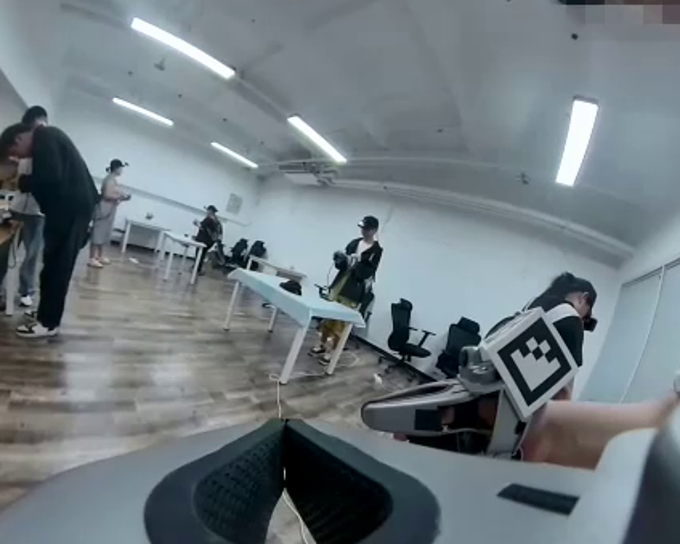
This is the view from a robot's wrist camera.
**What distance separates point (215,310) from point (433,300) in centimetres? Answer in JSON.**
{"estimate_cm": 341}

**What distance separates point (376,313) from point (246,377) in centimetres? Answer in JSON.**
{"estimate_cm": 301}

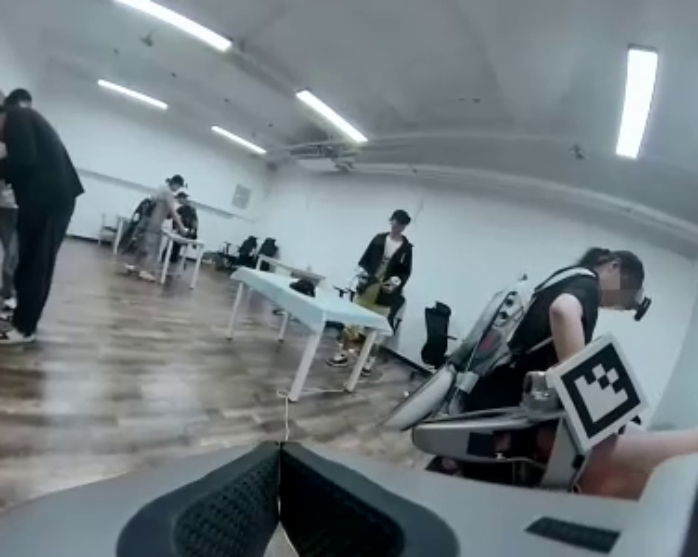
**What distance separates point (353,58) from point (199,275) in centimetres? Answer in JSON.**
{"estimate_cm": 458}

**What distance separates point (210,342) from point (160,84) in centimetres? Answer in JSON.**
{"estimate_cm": 502}

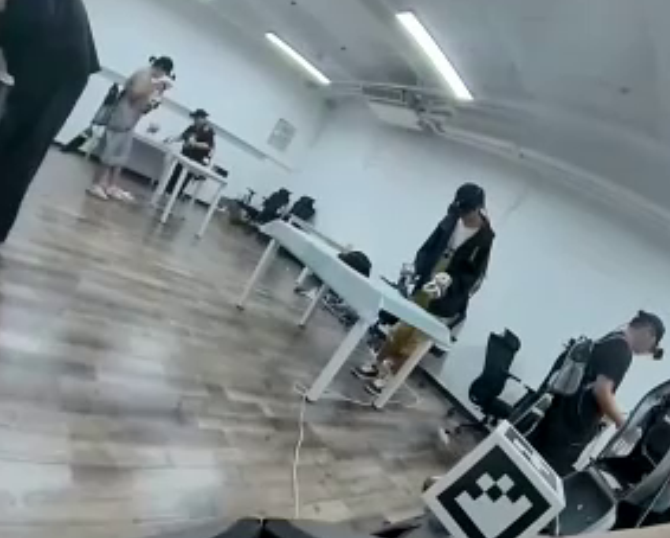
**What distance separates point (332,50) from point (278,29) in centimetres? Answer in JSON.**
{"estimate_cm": 93}

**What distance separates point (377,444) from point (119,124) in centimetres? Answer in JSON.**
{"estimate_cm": 379}

